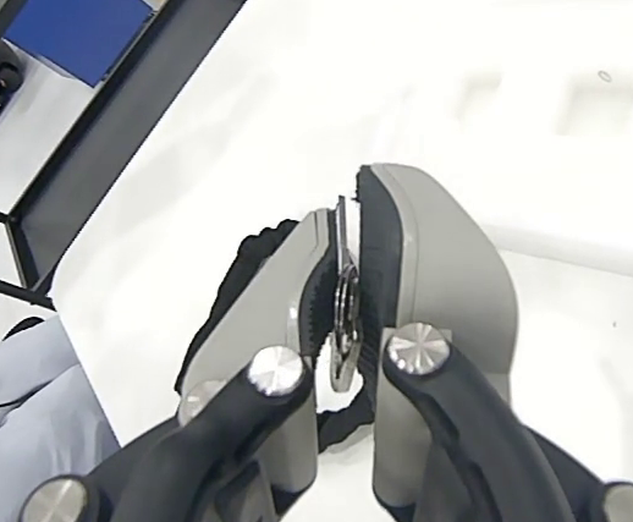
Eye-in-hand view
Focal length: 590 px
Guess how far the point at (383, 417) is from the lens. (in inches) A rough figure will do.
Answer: 4
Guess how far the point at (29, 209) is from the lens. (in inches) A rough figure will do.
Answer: 54
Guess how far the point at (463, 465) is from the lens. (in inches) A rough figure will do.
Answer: 3
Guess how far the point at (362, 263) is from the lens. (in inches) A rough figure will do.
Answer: 5
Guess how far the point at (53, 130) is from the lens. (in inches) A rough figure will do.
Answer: 97
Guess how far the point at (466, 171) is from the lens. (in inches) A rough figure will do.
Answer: 16
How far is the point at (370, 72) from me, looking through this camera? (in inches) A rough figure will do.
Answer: 21
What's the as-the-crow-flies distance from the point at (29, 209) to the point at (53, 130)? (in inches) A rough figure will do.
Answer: 49
